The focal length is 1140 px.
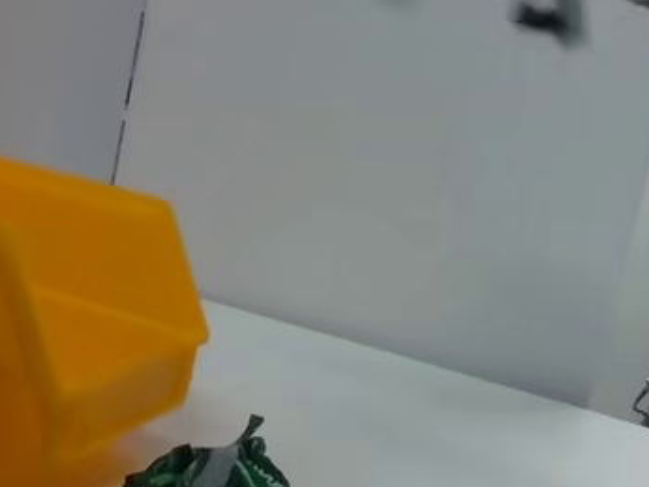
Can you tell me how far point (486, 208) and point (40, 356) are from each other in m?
0.471

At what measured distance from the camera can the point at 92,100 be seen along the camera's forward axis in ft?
2.821

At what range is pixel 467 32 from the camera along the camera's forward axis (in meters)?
0.833

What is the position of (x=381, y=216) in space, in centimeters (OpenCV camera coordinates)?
(4.3, -2.1, 86.2)

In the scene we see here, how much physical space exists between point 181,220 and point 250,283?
7.6cm

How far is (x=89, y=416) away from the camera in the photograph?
46.2 cm

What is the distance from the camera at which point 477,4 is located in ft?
2.721

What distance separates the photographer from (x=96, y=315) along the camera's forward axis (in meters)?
0.566

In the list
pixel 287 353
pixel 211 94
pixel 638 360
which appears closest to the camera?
pixel 287 353

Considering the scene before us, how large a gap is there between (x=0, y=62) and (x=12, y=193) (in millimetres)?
193

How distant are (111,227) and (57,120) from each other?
0.285 meters

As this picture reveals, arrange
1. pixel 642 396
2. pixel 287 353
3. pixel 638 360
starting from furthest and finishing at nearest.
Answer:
1. pixel 638 360
2. pixel 642 396
3. pixel 287 353

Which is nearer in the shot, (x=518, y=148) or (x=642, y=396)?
(x=518, y=148)

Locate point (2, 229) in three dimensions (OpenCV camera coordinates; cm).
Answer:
(-12.2, -0.5, 43.1)

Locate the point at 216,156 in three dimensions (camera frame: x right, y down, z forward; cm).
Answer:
(-8.4, -6.8, 89.1)

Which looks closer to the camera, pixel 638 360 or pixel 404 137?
pixel 404 137

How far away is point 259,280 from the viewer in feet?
2.928

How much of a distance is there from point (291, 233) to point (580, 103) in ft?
0.772

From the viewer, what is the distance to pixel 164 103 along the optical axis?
0.898 m

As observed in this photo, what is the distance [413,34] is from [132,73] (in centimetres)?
22.7

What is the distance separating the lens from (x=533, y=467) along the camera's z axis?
665 mm

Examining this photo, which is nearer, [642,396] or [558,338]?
[558,338]

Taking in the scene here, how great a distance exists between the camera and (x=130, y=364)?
492mm
